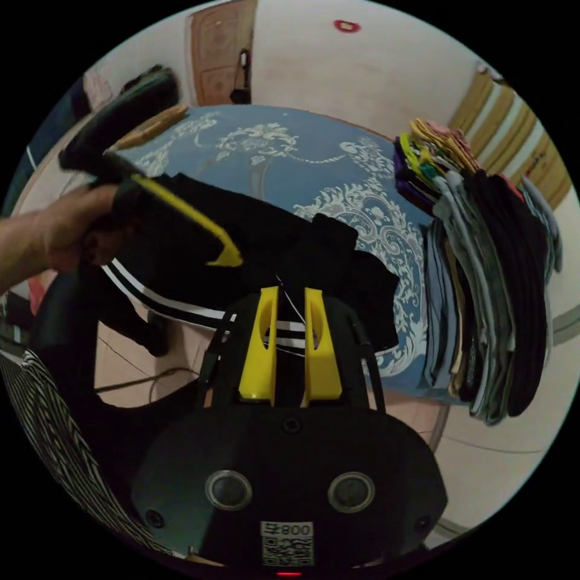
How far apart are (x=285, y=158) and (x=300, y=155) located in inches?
2.13

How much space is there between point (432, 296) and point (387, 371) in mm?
187

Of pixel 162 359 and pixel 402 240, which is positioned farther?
pixel 162 359

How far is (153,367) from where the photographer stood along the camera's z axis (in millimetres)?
677

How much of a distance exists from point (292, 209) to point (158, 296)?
319mm

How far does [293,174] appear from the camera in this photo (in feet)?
1.266

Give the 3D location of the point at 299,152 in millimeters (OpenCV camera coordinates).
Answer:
(33, -449, 428)

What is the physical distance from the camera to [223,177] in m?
0.366

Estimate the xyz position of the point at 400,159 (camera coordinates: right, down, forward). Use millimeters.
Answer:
(396, -482, 410)

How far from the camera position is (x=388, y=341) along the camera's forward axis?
248mm

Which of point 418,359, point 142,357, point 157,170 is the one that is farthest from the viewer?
point 142,357

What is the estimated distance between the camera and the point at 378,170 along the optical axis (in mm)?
446

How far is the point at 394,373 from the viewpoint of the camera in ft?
0.859

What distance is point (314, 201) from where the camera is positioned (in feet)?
1.173

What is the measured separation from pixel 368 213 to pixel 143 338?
0.884m

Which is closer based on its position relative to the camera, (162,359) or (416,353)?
(416,353)

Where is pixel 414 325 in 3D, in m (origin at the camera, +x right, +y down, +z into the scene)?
(0.257, 0.062, 0.289)

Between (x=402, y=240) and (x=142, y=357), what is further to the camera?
(x=142, y=357)

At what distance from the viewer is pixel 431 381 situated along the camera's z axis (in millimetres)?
226

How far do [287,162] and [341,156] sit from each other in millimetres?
198

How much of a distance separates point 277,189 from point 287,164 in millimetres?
129

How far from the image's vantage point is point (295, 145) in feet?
1.448

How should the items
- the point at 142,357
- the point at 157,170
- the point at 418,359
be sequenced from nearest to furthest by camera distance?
the point at 418,359
the point at 157,170
the point at 142,357
